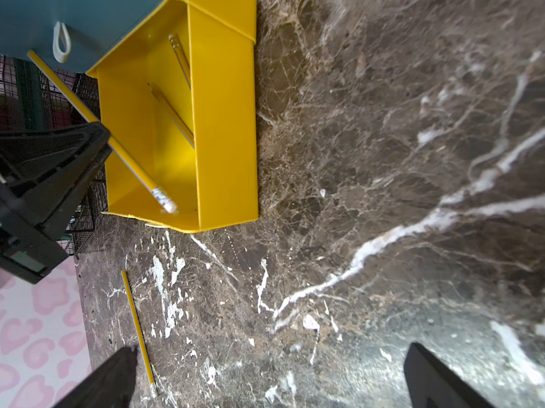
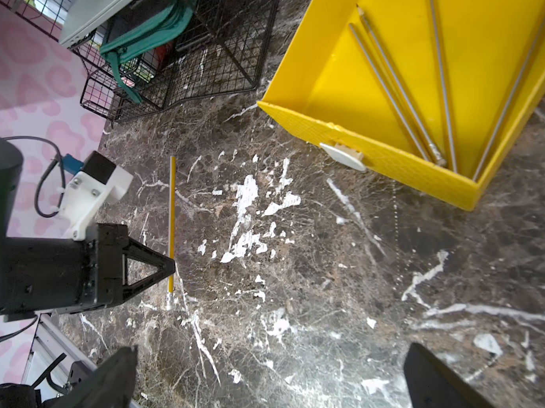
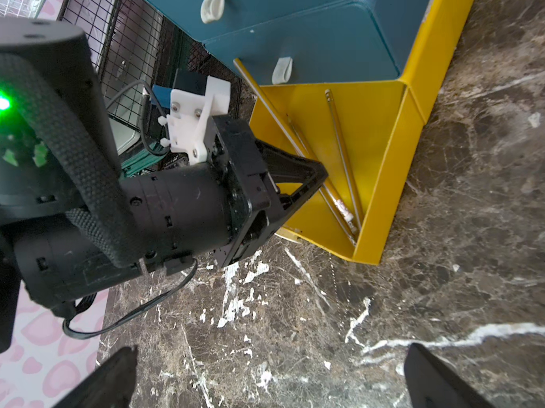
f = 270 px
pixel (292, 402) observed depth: 277 millimetres
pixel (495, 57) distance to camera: 237 millimetres
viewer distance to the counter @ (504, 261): 200 millimetres
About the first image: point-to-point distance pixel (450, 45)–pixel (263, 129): 127 millimetres
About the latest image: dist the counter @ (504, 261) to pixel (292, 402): 231 millimetres
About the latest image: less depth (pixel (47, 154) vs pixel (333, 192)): Pixel (47, 154)
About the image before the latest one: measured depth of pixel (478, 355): 176 millimetres
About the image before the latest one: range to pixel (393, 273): 215 millimetres
